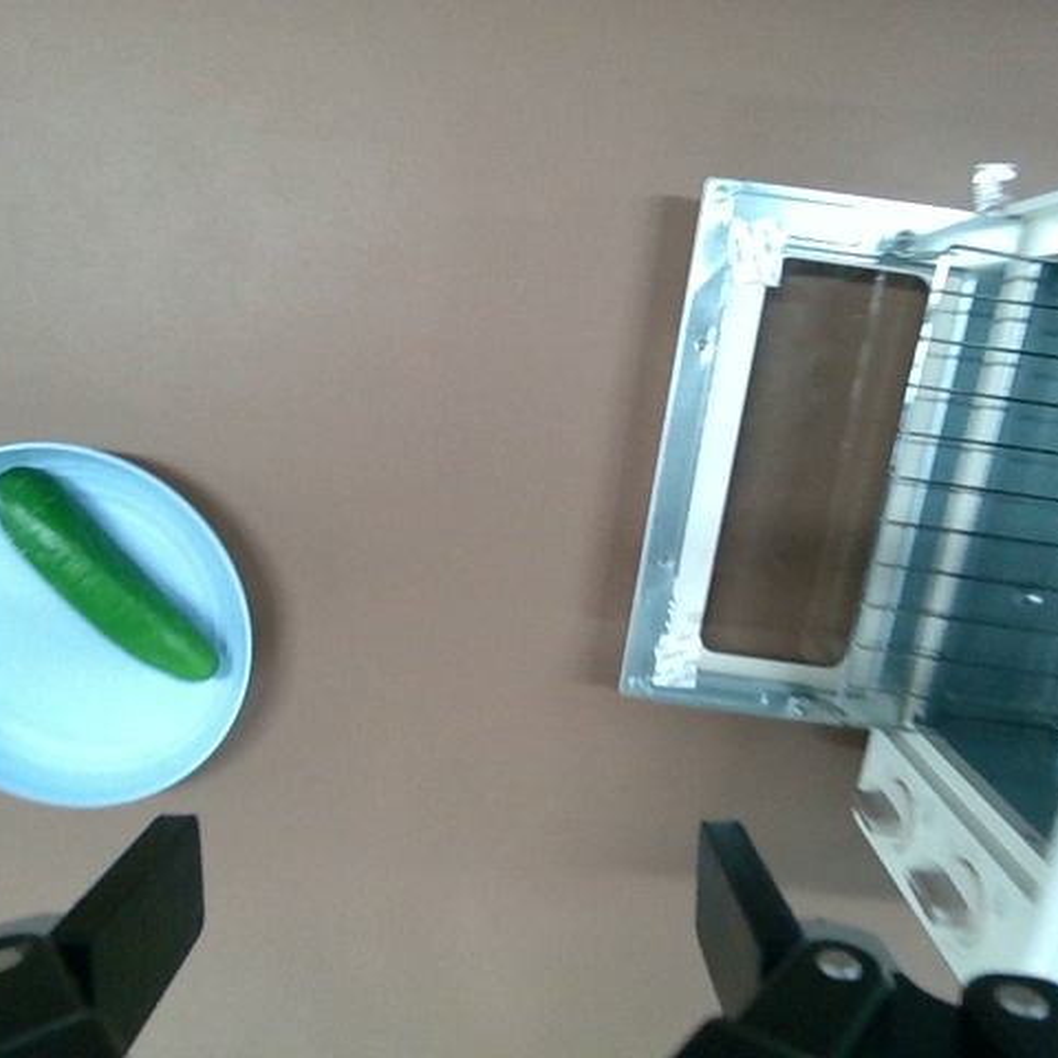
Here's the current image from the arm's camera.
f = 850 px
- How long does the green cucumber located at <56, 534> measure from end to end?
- 6.2 inches.
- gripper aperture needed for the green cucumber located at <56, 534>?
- Approximately 1.6 inches.
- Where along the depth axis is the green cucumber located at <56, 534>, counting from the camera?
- Around 18.8 inches.
